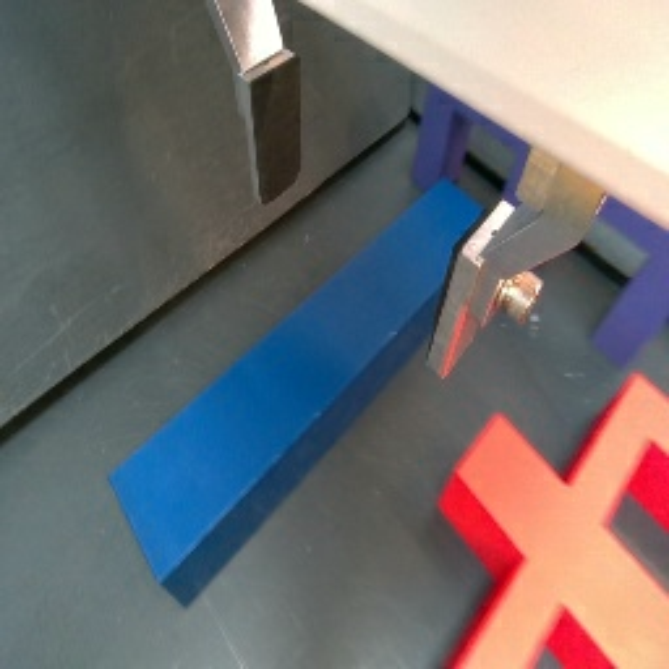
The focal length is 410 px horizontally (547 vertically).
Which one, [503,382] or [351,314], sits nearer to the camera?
[351,314]

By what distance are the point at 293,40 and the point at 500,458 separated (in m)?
0.206

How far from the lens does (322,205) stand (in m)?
0.271

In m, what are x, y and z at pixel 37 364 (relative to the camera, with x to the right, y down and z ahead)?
(-0.135, 0.010, 0.189)

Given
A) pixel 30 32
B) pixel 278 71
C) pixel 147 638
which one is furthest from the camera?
pixel 30 32

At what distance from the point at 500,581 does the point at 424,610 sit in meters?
0.031

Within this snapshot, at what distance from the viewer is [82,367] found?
21.0 centimetres

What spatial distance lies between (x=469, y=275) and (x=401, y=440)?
0.096 m

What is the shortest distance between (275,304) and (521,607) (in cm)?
15.8

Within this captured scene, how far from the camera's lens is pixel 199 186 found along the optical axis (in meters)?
0.226

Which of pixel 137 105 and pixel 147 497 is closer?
pixel 147 497

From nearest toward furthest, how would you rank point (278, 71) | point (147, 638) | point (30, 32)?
point (278, 71) < point (147, 638) < point (30, 32)

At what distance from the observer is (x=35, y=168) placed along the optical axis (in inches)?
7.28

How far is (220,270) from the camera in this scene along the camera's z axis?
24.3cm

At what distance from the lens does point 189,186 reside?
0.223m

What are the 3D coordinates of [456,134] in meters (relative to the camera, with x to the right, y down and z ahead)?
(0.080, -0.094, 0.251)

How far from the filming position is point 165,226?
0.712 feet

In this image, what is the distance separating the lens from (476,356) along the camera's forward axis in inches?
8.74

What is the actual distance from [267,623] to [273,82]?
150mm

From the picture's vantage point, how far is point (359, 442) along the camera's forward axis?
0.197m

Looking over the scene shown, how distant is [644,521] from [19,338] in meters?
0.292

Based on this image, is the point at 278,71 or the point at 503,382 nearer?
the point at 278,71

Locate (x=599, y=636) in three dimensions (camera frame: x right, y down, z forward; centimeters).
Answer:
(9.2, 7.5, 13.6)
